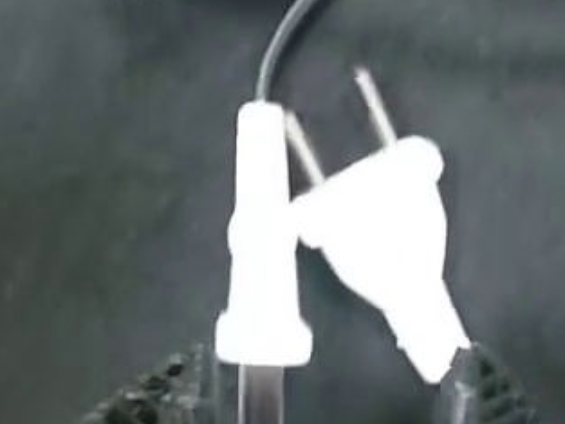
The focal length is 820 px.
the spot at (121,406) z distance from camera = 11 cm.
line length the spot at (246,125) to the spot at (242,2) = 2 cm.
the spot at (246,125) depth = 13 cm.
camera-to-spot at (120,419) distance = 11 cm.
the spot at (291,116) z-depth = 14 cm.
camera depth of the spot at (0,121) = 13 cm.
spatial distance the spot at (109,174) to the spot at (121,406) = 4 cm.
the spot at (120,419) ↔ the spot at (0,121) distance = 5 cm.
